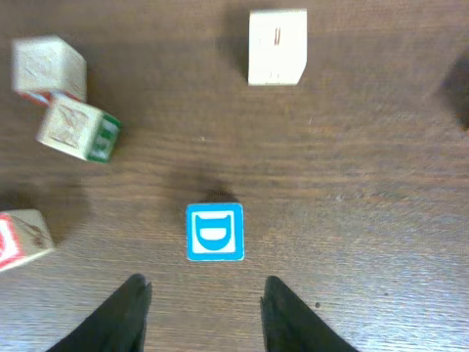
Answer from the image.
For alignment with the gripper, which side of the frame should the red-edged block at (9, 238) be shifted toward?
Right.
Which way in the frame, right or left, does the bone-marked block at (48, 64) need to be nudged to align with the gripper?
Right.
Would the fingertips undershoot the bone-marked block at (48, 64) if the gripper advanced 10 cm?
Yep.
